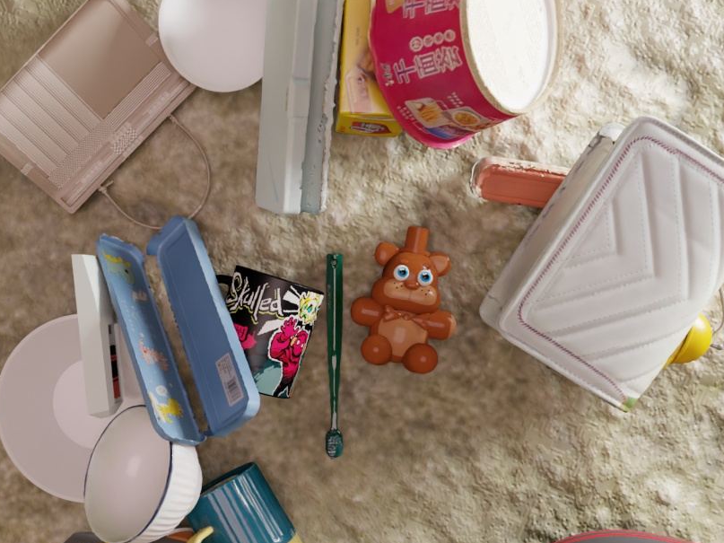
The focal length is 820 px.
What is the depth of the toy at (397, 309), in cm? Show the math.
Edges: (413, 225), (413, 373)
True size: about 13.0 cm
Size in the image = 373 - 225 = 148 px
Depth = focal length * true size / size in the image = 820 * 13.0 / 148 = 72.0 cm
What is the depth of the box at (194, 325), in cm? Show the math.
Edges: (154, 235), (222, 436)
True size: about 17.9 cm
Size in the image = sqrt((222 - 154)^2 + (436 - 235)^2) = 212 px
Depth = focal length * true size / size in the image = 820 * 17.9 / 212 = 69.2 cm
